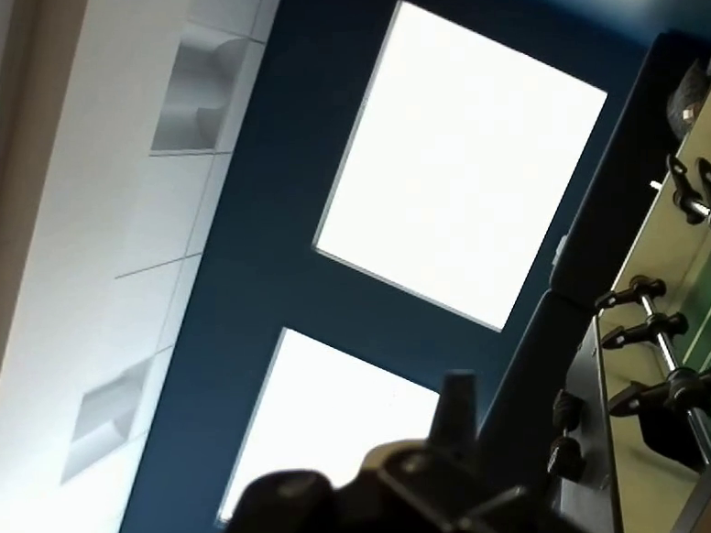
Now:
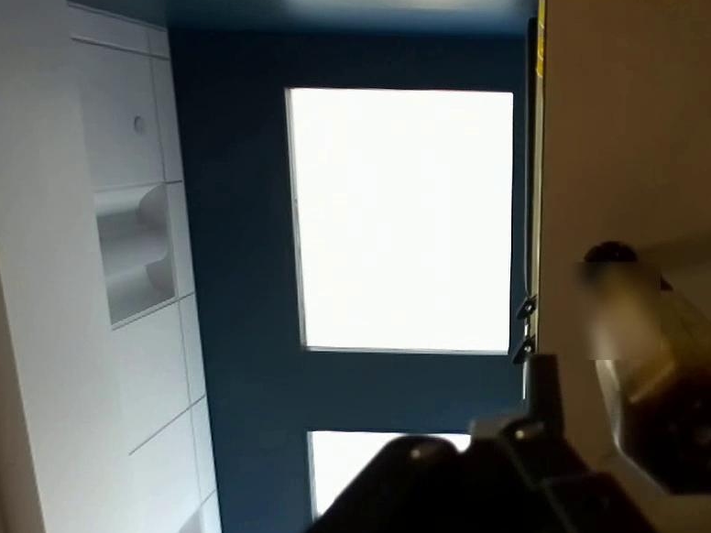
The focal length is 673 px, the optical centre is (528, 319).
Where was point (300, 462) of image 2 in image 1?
[264, 355]
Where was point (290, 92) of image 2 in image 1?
[401, 5]
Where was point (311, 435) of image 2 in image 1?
[285, 332]
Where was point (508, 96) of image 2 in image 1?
[603, 96]
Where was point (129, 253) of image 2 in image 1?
[190, 90]
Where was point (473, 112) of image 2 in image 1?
[563, 97]
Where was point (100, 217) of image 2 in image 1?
[181, 45]
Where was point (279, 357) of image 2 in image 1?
[284, 248]
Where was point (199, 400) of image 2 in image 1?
[194, 255]
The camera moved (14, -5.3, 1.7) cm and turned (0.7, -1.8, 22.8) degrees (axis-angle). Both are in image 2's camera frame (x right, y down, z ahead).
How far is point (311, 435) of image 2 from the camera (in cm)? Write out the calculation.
In image 1: (285, 332)
Lens distortion: small
Corrected for the turn = (285, 332) rotated by (-0.7, 1.8, -22.8) degrees = (333, 428)
Shift in x = 333 - 311 = 22 px
Pixels from centre = 333 - 528 = -195 px
Depth = (focal length * move right - pixels from centre * move ahead) / shift = (673 * 14 - (-195) * 1.7) / 22 = (9422 - (-331.5)) / 22 = 9753.5 / 22 = 443.3 cm
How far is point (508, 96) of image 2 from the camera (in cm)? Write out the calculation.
In image 1: (603, 96)
Lens distortion: small
Corrected for the turn = (603, 96) rotated by (-0.7, 1.8, -22.8) degrees = (533, 89)
Shift in x = 533 - 508 = 25 px
Pixels from centre = 533 - 528 = 5 px
Depth = (focal length * move right - pixels from centre * move ahead) / shift = (673 * 14 - 5 * 1.7) / 25 = (9422 - 8.5) / 25 = 9413.5 / 25 = 376.5 cm
